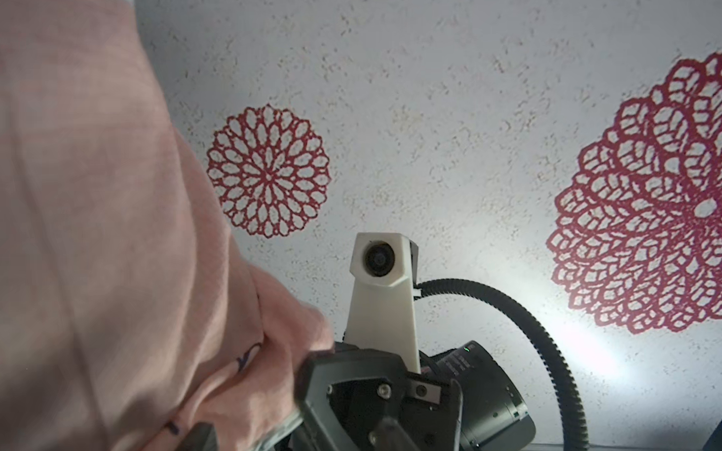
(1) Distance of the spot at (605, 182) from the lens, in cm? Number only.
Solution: 50.7
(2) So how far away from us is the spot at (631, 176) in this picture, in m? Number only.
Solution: 0.507
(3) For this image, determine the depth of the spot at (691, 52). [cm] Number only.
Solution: 46.8
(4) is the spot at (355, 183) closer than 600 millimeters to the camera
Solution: yes
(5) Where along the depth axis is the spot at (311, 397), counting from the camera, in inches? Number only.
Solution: 5.0
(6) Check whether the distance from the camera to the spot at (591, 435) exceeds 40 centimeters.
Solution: yes
